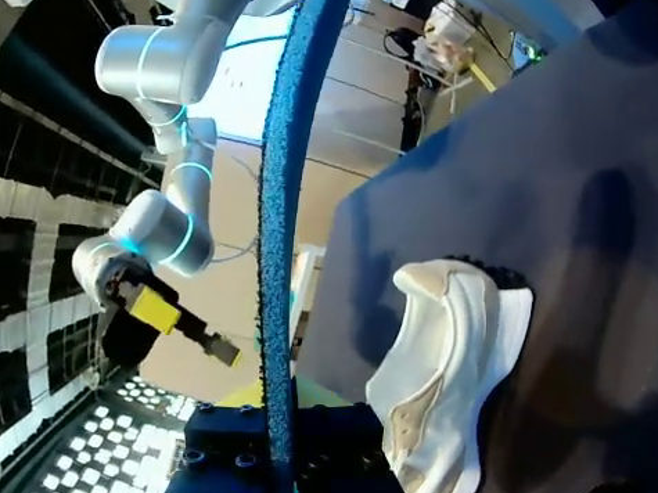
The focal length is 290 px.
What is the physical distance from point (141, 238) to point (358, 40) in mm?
2699

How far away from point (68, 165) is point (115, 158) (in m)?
1.59

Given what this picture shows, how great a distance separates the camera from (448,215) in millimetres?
386

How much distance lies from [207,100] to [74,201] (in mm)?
4923

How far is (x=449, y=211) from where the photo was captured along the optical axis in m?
0.38

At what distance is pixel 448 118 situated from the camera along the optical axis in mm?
1827

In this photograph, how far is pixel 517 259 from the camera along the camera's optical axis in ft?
0.80

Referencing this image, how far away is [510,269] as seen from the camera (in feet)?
0.82

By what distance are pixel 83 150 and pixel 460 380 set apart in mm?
6524

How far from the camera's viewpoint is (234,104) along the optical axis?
170.5 centimetres

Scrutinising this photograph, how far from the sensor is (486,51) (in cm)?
138.6

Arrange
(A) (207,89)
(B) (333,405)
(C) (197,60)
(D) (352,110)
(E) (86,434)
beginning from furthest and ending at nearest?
1. (E) (86,434)
2. (D) (352,110)
3. (A) (207,89)
4. (C) (197,60)
5. (B) (333,405)

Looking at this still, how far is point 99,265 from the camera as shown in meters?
0.30

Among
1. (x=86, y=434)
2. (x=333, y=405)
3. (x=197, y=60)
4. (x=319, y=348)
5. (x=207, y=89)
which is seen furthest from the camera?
(x=86, y=434)

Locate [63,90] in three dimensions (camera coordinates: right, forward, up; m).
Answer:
(-3.790, 2.514, 2.488)

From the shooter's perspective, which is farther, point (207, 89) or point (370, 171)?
point (370, 171)

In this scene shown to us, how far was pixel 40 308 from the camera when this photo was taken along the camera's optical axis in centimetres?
355.5

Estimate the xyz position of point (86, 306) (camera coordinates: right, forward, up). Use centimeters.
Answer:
(-584.5, 522.2, -141.3)

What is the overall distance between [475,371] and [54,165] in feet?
19.80

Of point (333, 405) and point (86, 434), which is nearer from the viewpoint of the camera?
point (333, 405)

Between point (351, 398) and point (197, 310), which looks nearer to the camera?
point (351, 398)

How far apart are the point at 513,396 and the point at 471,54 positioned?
85.14 inches

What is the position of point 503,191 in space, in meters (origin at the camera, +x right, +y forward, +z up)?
(0.196, 0.281, 0.062)
